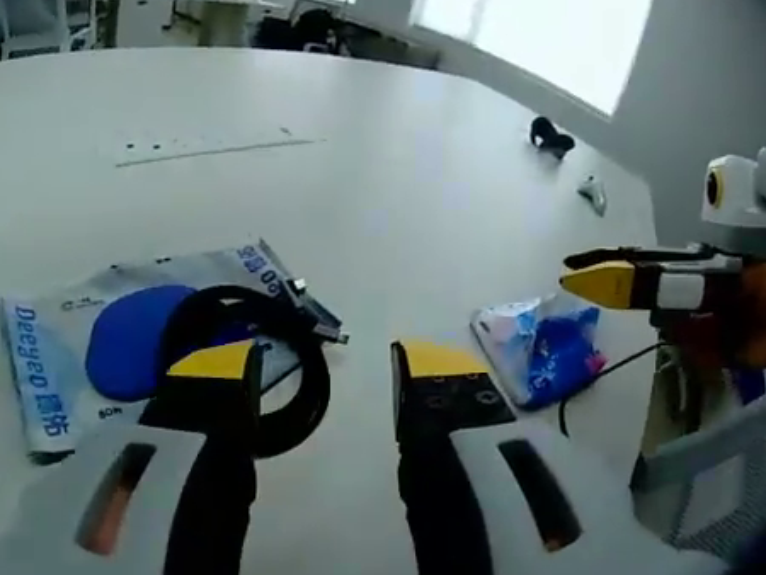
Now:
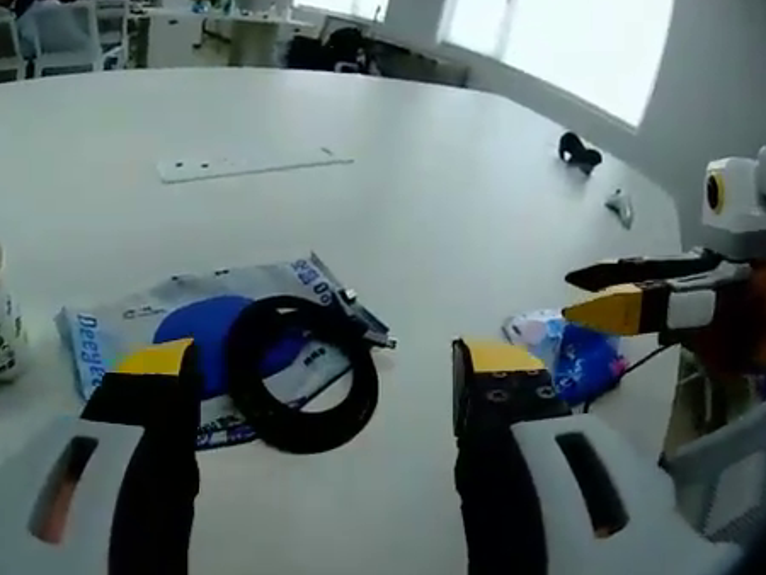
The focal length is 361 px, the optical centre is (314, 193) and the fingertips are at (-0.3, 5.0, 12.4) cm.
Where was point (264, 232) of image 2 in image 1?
[214, 216]
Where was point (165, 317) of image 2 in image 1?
[104, 308]
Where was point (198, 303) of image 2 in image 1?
[138, 293]
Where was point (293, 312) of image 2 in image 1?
[238, 303]
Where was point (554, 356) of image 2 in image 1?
[526, 354]
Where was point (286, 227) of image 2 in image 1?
[241, 211]
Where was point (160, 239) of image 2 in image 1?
[106, 224]
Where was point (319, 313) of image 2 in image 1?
[266, 305]
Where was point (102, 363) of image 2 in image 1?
[41, 358]
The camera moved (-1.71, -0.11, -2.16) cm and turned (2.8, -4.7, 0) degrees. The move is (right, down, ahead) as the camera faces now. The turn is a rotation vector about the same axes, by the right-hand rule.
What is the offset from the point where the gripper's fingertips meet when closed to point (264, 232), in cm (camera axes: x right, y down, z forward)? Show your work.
In image 1: (214, 216)
Lens distortion: too large to triangulate
Depth ≈ 36.1 cm
Right of the camera = (x - centre x) × depth / focal length = (264 - 314) × 36.1 / 361 = -5.0 cm
Down from the camera = (y - centre y) × depth / focal length = (232 - 193) × 36.1 / 361 = 3.9 cm
Offset = (right, down, depth) - fingertips = (-5.0, 3.9, 36.1) - (-0.3, 5.0, 12.4) = (-4.7, -1.1, 23.7) cm
Between the fingers? no
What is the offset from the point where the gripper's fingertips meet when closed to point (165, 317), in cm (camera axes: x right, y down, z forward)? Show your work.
In image 1: (104, 308)
Lens distortion: too large to triangulate
Depth ≈ 23.1 cm
Right of the camera ≈ -10.6 cm
Down from the camera ≈ 8.8 cm
Offset = (right, down, depth) - fingertips = (-10.6, 8.8, 23.1) - (-0.3, 5.0, 12.4) = (-10.3, 3.8, 10.7) cm
Between the fingers? no
